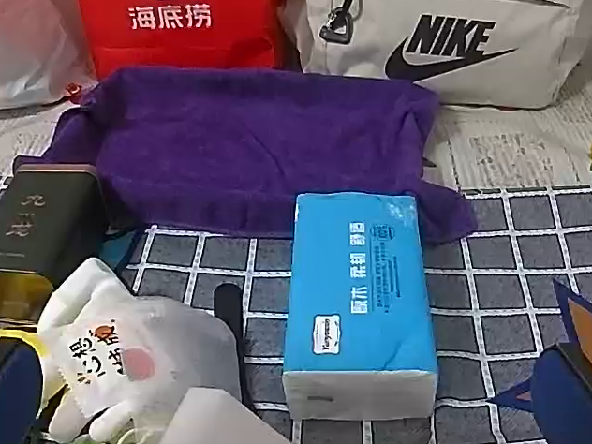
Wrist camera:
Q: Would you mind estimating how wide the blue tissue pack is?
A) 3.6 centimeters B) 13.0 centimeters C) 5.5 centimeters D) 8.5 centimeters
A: D) 8.5 centimeters
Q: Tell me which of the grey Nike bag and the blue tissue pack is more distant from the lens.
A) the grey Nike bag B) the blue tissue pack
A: A) the grey Nike bag
